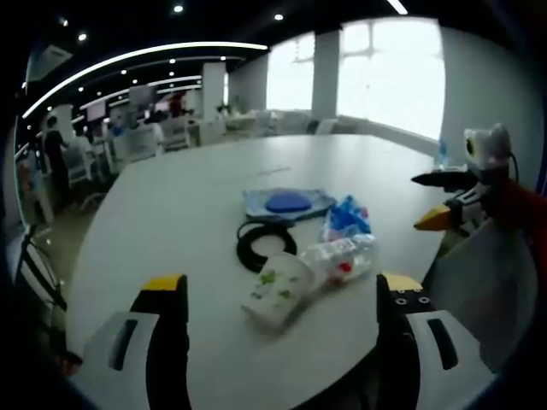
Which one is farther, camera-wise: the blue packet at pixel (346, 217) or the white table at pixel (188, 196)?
white table
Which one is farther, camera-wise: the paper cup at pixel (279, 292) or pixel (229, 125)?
pixel (229, 125)
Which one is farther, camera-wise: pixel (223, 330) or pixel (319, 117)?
pixel (319, 117)
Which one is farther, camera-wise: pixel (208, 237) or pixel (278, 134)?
pixel (278, 134)
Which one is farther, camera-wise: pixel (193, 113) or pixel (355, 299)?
pixel (193, 113)
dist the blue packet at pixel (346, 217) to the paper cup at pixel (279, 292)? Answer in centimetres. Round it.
24
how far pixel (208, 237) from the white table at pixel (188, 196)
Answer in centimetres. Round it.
21
